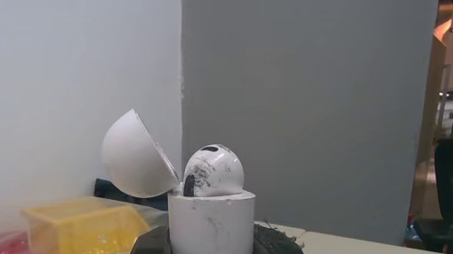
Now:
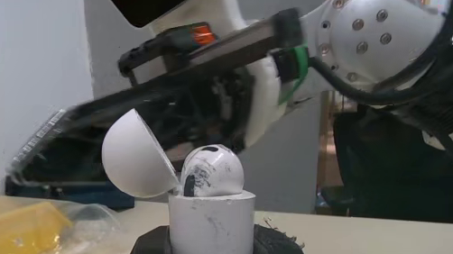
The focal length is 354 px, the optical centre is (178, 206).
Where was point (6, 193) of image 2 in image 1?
[95, 194]
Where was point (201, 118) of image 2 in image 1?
moved
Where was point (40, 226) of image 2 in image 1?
[122, 227]
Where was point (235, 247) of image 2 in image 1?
moved
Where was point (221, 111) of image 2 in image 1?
moved
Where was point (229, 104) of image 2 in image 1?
moved
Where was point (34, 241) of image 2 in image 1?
[116, 240]
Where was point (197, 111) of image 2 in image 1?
moved
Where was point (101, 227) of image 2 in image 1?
hidden
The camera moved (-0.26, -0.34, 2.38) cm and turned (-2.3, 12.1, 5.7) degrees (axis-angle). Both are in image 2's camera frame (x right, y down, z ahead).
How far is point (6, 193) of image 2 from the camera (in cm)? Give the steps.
In image 1: (95, 194)
Lens distortion: small
Corrected for the turn = (95, 194) rotated by (2.3, -12.1, -5.7) degrees = (9, 191)
Parallax in x = 9 - 6 = 3 px, too small to triangulate
Estimated depth: about 70.8 cm
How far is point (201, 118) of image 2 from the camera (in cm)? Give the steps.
In image 1: it moved, so can't triangulate
Estimated depth: about 15.5 cm
